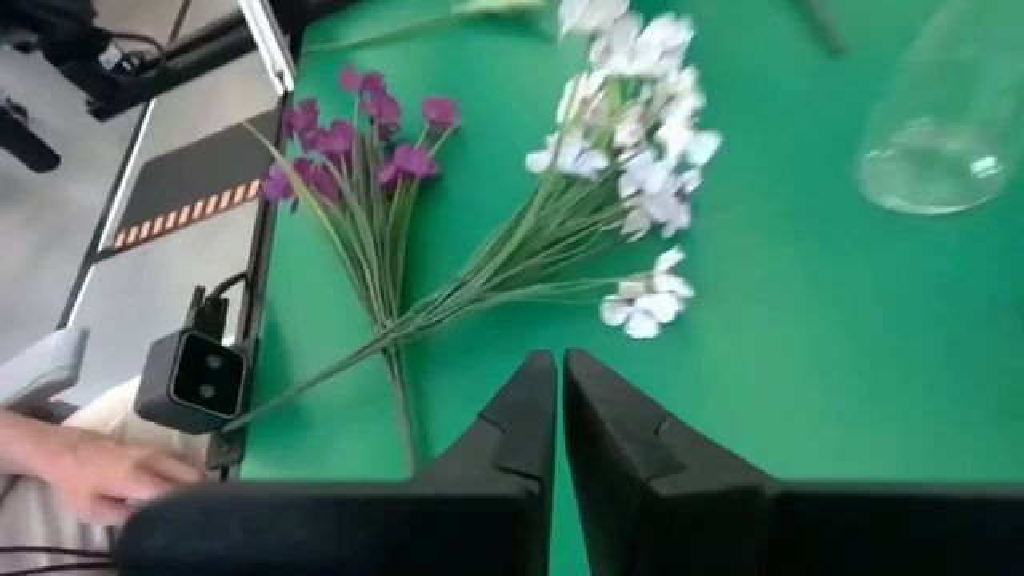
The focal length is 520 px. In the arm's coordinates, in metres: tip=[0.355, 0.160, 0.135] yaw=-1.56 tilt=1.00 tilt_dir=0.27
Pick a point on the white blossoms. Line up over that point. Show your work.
White blossoms: at (631, 152)
Going straight down, the gripper lands at: (657, 500)
Offset right in the image ≈ 0.018 m (measured parallel to the ground, though from here the point appears left of the landing spot)
Offset up in the image ≈ 0.169 m
Image right, in the arm's axes = (cos(yaw), sin(yaw)) = (cos(-1.56), sin(-1.56)) = (0.011, -1.000)
Image up, in the arm's axes = (-sin(yaw), cos(yaw)) = (1.000, 0.011)
Move = offset right × image right + offset up × image up = 0.018 × (0.011, -1.000) + 0.169 × (1.000, 0.011) = (0.169, -0.016) m
Target = tip + move = (0.355, 0.160) + (0.169, -0.016) = (0.524, 0.144) m
Distance to move = √(0.169² + (-0.016)²) = 0.170 m
Lined up to begin with (within 0.02 m)? 0.170 ≥ 0.02, so no
